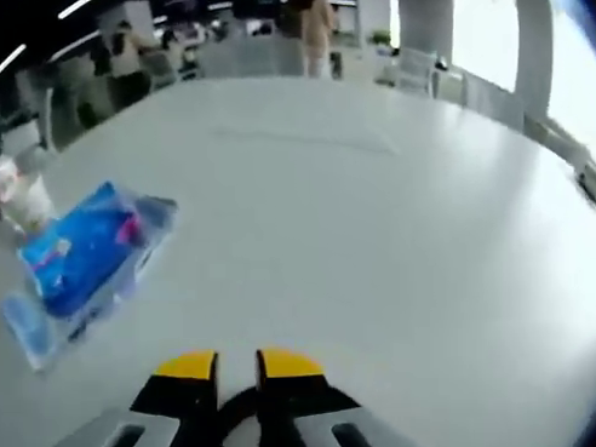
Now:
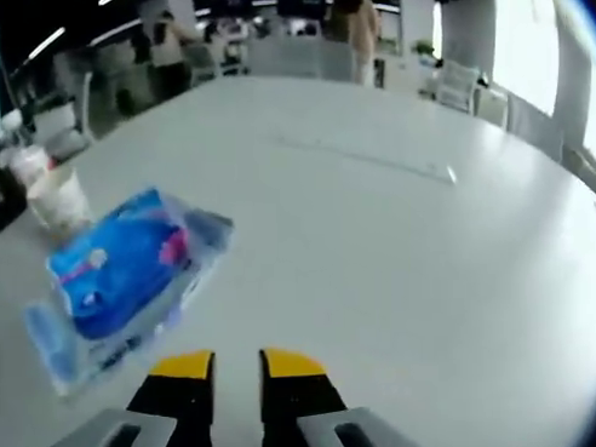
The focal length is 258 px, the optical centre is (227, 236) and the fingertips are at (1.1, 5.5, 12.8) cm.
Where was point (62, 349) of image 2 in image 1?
[35, 329]
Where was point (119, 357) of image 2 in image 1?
[83, 328]
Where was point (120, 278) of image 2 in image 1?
[83, 260]
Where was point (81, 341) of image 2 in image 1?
[51, 319]
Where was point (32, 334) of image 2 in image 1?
[9, 319]
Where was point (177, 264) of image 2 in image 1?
[130, 243]
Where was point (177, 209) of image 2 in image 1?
[128, 198]
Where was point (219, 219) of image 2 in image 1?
[164, 201]
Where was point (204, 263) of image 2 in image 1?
[152, 239]
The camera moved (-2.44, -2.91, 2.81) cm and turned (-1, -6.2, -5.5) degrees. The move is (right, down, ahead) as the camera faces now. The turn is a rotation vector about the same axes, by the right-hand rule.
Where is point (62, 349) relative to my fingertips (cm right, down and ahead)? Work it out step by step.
Same point in image 1: (35, 329)
Lens distortion: too large to triangulate
Estimated depth: about 16.7 cm
Right of the camera: about -13.8 cm
Down from the camera: about 9.5 cm
From the fingertips = (right, down, depth) - fingertips = (-13.8, 9.5, 16.7) - (1.1, 5.5, 12.8) = (-14.9, 4.0, 3.9) cm
Between the fingers? no
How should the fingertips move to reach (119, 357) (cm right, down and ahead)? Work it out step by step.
Same point in image 1: (83, 328)
Lens distortion: too large to triangulate
Estimated depth: about 16.5 cm
Right of the camera: about -8.1 cm
Down from the camera: about 9.1 cm
From the fingertips = (right, down, depth) - fingertips = (-8.1, 9.1, 16.5) - (1.1, 5.5, 12.8) = (-9.2, 3.6, 3.7) cm
Between the fingers? no
